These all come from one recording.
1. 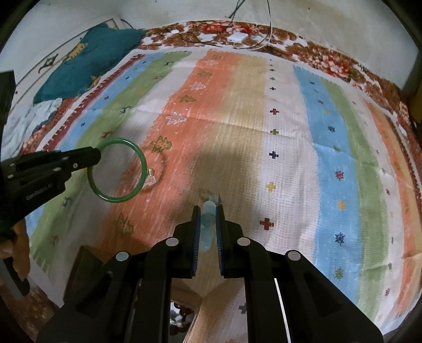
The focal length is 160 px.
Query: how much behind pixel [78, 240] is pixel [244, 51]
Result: 31.4cm
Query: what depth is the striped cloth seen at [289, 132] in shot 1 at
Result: 28.2cm
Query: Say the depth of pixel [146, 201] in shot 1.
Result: 22.3cm
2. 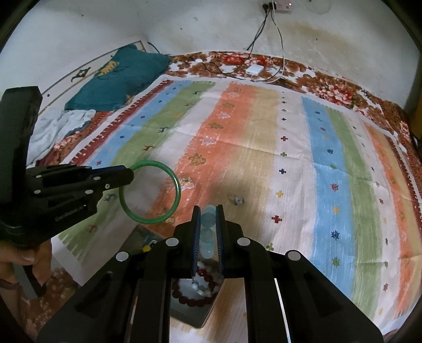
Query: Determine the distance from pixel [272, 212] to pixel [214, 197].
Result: 11.3cm
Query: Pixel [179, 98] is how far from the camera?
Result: 58.2cm
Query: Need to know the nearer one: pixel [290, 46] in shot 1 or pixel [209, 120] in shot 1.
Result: pixel [209, 120] in shot 1
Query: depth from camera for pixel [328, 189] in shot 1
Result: 22.1cm
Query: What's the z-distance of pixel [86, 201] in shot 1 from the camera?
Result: 21.7cm
